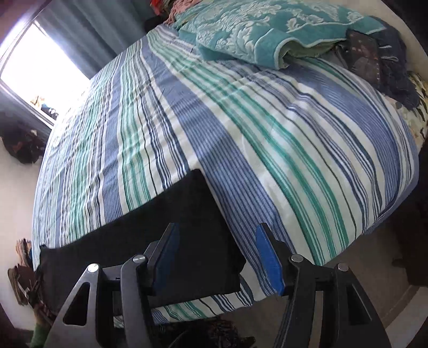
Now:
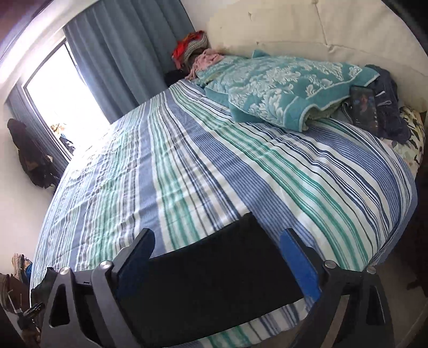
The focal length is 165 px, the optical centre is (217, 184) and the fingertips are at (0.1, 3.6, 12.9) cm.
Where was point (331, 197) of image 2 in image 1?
[308, 155]
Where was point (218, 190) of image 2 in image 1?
[173, 140]
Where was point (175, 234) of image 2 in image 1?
[130, 193]
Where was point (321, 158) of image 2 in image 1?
[300, 102]
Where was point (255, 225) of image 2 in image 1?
[203, 183]
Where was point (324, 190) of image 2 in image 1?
[299, 144]
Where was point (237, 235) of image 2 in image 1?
[185, 195]
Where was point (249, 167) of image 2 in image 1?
[209, 110]
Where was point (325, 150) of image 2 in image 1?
[306, 93]
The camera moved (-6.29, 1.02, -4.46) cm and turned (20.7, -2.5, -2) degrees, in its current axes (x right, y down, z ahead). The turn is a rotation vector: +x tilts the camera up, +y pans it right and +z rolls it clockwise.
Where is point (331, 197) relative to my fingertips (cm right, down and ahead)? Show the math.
Match in image 1: (308, 155)
Lens distortion: too large to triangulate
Depth by eye ≈ 20.4 cm
Right of the camera ≈ 17.2 cm
Down from the camera ≈ 1.9 cm
From the fingertips = (right, down, depth) - fingertips = (17.2, 1.9, 20.4) - (0.1, 3.6, 12.9) = (17.1, -1.7, 7.5) cm
Would the fingertips close on that exact spot? no
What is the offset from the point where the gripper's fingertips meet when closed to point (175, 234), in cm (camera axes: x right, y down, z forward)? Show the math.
Match in image 1: (130, 193)
Lens distortion: too large to triangulate
Depth by eye ≈ 28.0 cm
Right of the camera ≈ -7.4 cm
Down from the camera ≈ 8.9 cm
From the fingertips = (right, down, depth) - fingertips = (-7.4, 8.9, 28.0) - (0.1, 3.6, 12.9) = (-7.5, 5.3, 15.1) cm
Would the fingertips close on that exact spot? no
